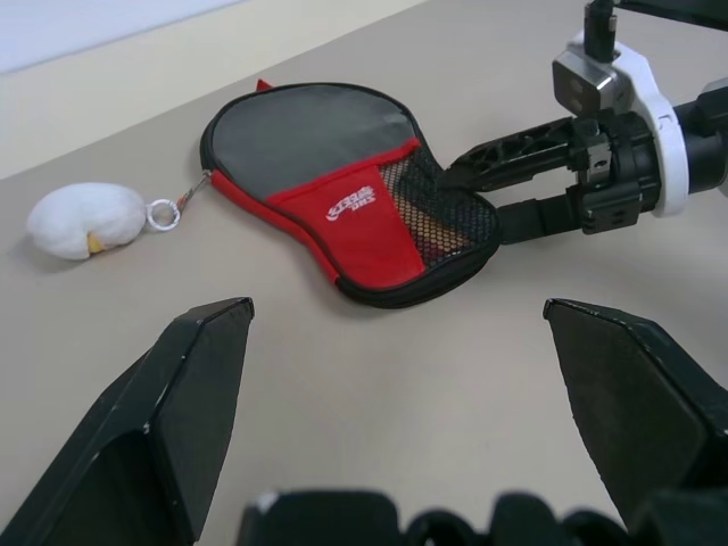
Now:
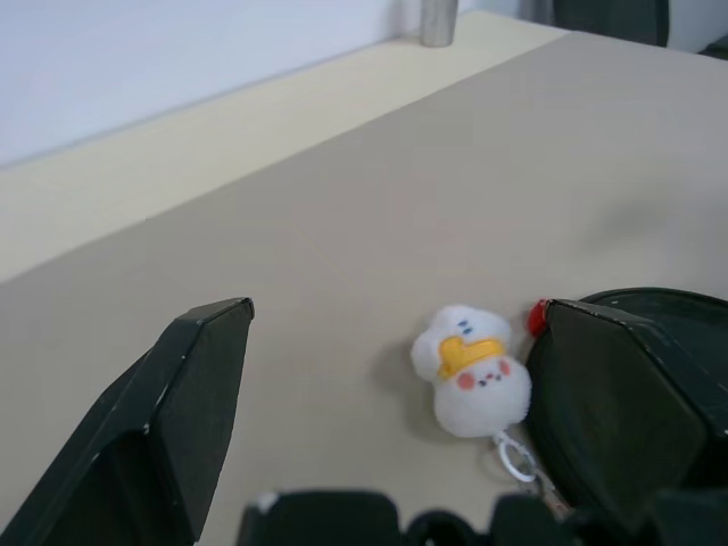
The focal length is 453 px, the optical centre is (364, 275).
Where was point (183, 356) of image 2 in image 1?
on the gripper
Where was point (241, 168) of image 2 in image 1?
[145, 114]
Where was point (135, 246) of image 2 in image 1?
[33, 191]
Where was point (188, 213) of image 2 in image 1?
[88, 158]
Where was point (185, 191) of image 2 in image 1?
[86, 137]
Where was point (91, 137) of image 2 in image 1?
out of view
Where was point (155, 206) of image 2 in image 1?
[53, 152]
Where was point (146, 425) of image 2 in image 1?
on the gripper
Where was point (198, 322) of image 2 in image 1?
on the gripper
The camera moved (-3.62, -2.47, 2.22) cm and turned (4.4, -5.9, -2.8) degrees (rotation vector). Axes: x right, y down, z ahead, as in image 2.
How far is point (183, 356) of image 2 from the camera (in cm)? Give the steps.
Same point in image 1: it moves with the camera, so can't triangulate
Depth ~ 6.8 cm
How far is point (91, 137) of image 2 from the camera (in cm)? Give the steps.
Same point in image 1: out of view, so can't triangulate
Depth ~ 46.4 cm
